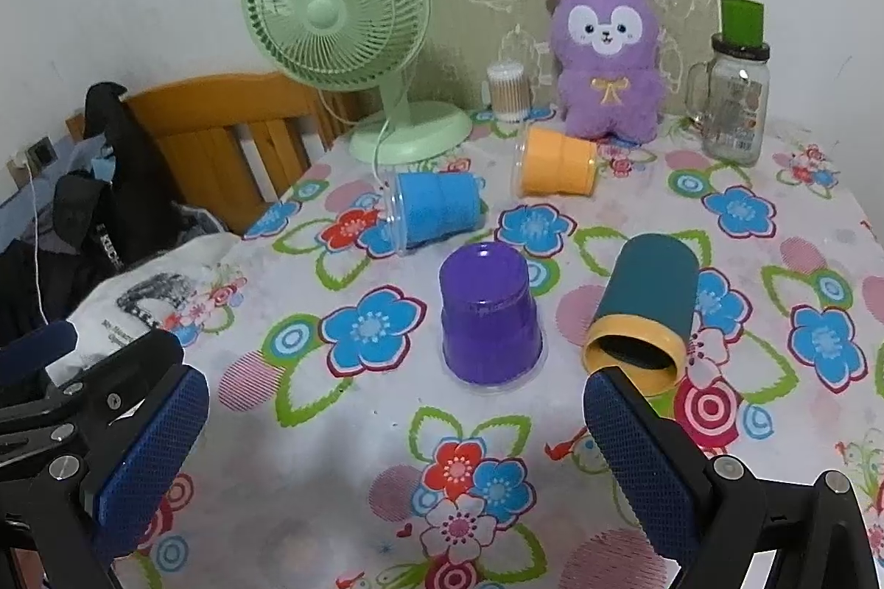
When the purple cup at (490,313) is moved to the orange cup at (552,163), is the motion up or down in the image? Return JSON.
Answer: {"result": "up"}
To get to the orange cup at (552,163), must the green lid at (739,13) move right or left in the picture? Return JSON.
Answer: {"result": "left"}
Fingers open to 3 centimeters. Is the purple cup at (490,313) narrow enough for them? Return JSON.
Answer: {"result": false}
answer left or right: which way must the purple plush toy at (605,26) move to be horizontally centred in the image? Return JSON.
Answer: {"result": "left"}
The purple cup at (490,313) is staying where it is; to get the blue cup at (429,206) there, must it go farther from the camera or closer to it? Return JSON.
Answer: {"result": "closer"}
